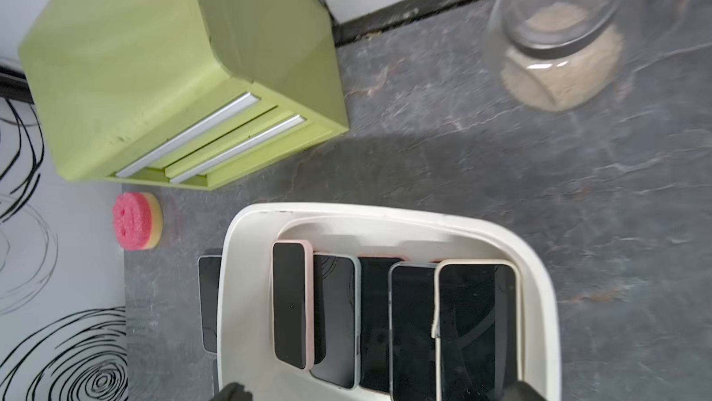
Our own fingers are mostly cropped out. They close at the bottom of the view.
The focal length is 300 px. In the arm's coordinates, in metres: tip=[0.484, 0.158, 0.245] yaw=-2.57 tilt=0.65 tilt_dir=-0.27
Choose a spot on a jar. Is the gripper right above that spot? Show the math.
Jar: at (564, 21)
Going straight down, the gripper lands at: (476, 288)
Gap right in the picture ~ 0.061 m
Gap up in the picture ~ 0.167 m
Picture right, in the arm's axes = (cos(yaw), sin(yaw)) = (cos(-2.57), sin(-2.57)) = (-0.841, -0.541)
Picture up, in the arm's axes = (-sin(yaw), cos(yaw)) = (0.541, -0.841)
Move = gap right * picture right + gap up * picture up = 0.061 * (-0.841, -0.541) + 0.167 * (0.541, -0.841) = (0.039, -0.173) m
Goal = tip + move = (0.484, 0.158) + (0.039, -0.173) = (0.523, -0.015) m
Length of the move = sqrt(0.039**2 + (-0.173)**2) = 0.177 m
Lined up (within 0.02 m)? 0.177 >= 0.02, so no
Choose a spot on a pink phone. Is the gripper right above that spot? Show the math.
Pink phone: at (293, 333)
Going straight down, the gripper lands at: (476, 288)
Gap right in the picture ~ -0.222 m
Gap up in the picture ~ -0.072 m
Picture right, in the arm's axes = (cos(yaw), sin(yaw)) = (cos(-2.57), sin(-2.57)) = (-0.841, -0.541)
Picture up, in the arm's axes = (-sin(yaw), cos(yaw)) = (0.541, -0.841)
Move = gap right * picture right + gap up * picture up = -0.222 * (-0.841, -0.541) + (-0.072) * (0.541, -0.841) = (0.148, 0.181) m
Goal = tip + move = (0.484, 0.158) + (0.148, 0.181) = (0.632, 0.339) m
Length of the move = sqrt(0.148**2 + 0.181**2) = 0.234 m
Lined up (within 0.02 m)? 0.234 >= 0.02, so no
